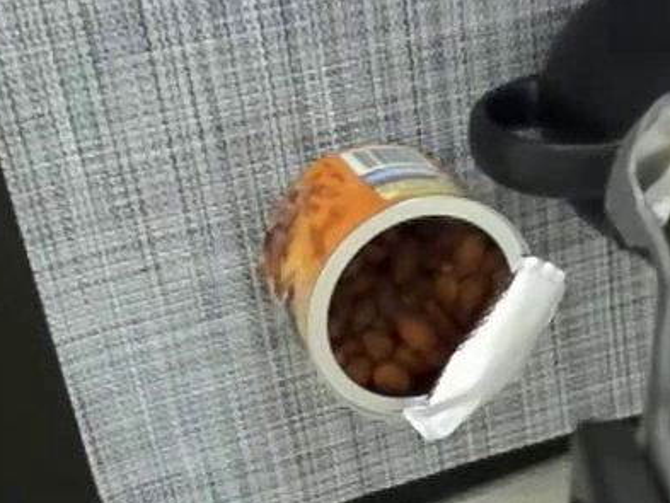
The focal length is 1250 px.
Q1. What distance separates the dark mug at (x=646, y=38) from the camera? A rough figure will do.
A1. 0.41 metres

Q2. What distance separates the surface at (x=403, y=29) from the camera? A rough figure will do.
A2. 0.45 metres

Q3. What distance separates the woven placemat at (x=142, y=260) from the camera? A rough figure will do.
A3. 0.46 metres

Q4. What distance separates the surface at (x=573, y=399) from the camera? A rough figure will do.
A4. 0.54 metres

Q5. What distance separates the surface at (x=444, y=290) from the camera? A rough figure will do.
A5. 0.45 metres

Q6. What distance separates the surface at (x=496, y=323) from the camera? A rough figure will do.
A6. 0.43 metres

